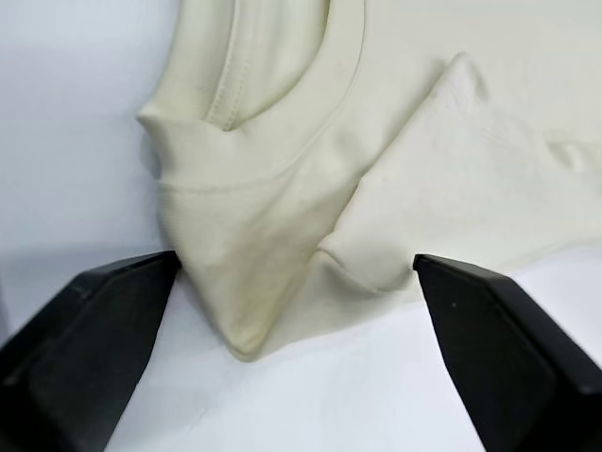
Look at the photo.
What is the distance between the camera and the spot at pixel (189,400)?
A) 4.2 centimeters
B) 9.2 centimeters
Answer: B
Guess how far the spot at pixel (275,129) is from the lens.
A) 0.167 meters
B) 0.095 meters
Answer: B
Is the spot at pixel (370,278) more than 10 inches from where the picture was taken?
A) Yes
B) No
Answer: B
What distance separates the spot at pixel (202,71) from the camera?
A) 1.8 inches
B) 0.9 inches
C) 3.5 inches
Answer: C
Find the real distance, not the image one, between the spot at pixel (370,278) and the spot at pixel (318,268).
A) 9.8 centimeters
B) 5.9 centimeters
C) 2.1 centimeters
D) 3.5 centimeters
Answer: C
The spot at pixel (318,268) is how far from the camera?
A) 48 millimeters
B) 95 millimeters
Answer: B
